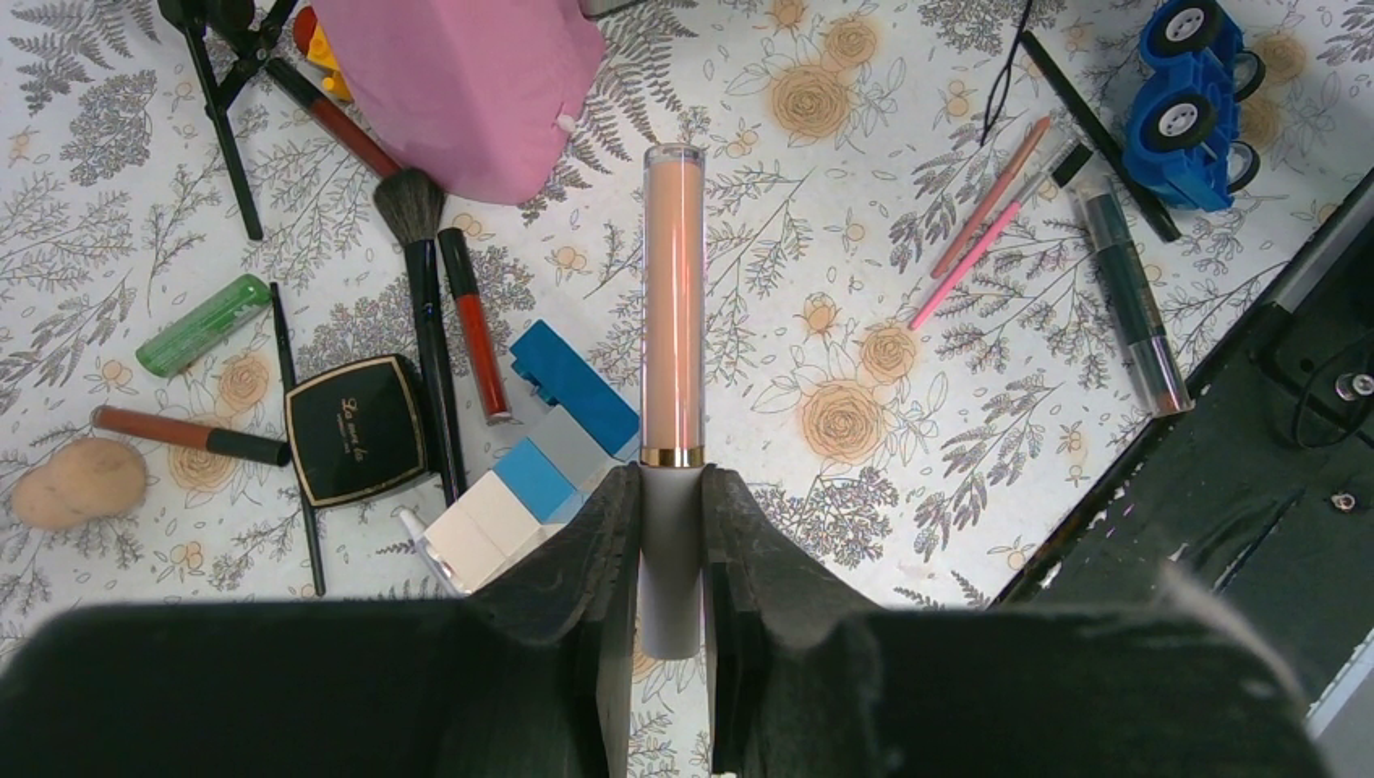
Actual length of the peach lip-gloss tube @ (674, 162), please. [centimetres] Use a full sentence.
The actual length of the peach lip-gloss tube @ (674, 162) is close to 10.7 centimetres.
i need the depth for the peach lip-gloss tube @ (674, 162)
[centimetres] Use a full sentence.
The distance from the camera to the peach lip-gloss tube @ (674, 162) is 14.3 centimetres.
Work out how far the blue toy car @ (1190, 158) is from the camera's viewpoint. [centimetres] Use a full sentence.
The blue toy car @ (1190, 158) is at a depth of 30.8 centimetres.
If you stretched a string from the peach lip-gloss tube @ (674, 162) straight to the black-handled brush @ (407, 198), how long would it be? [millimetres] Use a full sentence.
Taking depth into account, the peach lip-gloss tube @ (674, 162) and the black-handled brush @ (407, 198) are 259 millimetres apart.
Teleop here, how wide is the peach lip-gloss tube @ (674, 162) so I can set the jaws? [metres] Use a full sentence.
Edge to edge, the peach lip-gloss tube @ (674, 162) spans 0.012 metres.
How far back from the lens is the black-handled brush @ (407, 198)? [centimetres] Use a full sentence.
From the viewpoint of this photo, the black-handled brush @ (407, 198) is 35.4 centimetres away.
